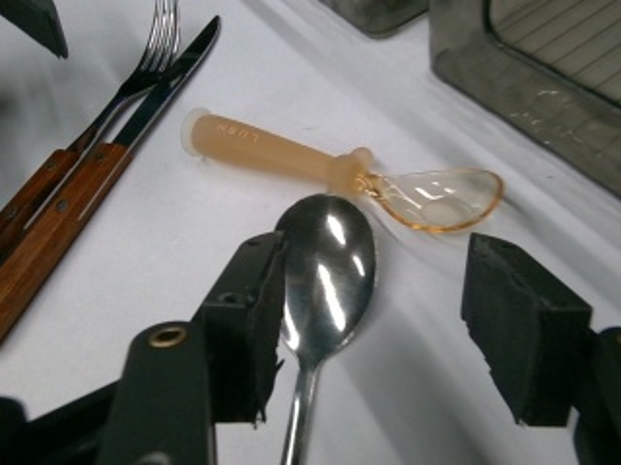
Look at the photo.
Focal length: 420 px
At what distance from the camera does the amber plastic spoon located at 311,161 appear? 15.8 centimetres.
does the camera sit more than 8 centimetres from pixel 458,295 Yes.
Farther one, pixel 602,264 or pixel 491,111? That's pixel 491,111.
Where along the depth axis is pixel 57,198, counting from the camera? Estimated at 18.8 centimetres.
